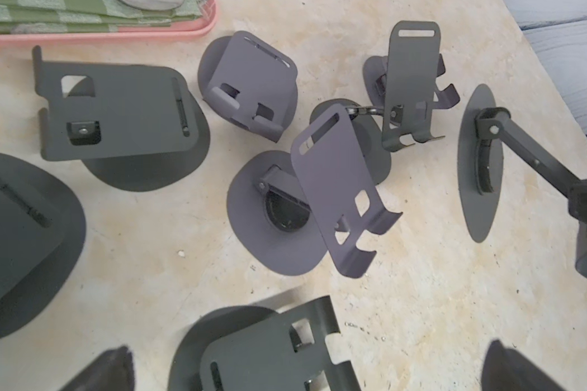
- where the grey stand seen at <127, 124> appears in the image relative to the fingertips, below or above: above
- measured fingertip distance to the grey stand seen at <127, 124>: 166 millimetres
